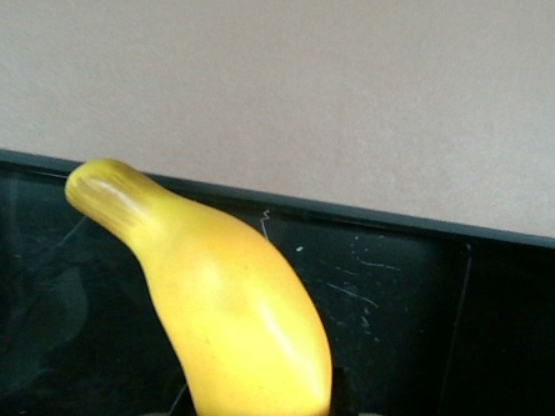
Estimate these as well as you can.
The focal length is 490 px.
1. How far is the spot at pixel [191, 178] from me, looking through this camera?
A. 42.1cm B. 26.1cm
B
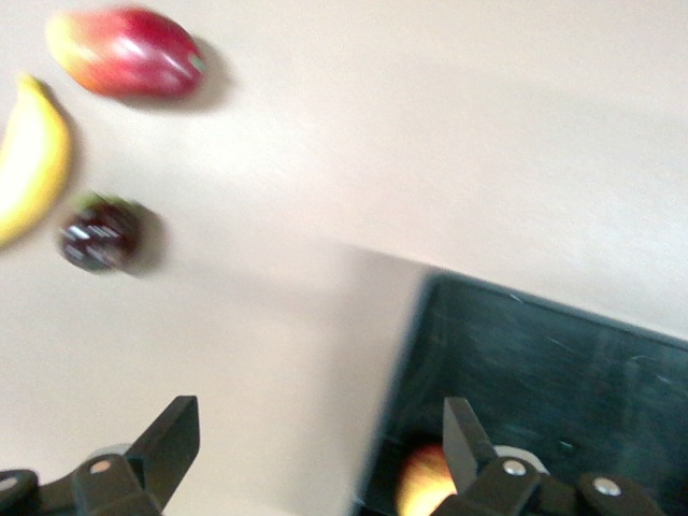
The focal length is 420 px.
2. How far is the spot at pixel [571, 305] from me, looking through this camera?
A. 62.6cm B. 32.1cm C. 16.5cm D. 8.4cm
B
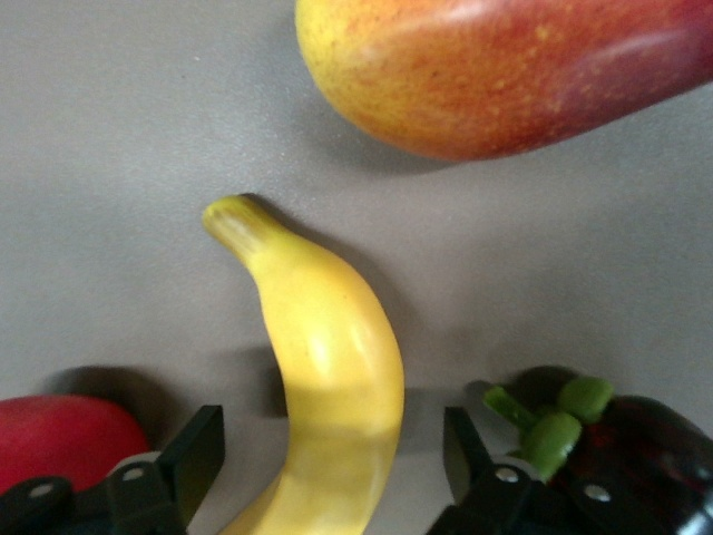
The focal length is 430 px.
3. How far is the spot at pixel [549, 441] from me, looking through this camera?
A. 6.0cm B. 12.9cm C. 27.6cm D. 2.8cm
B
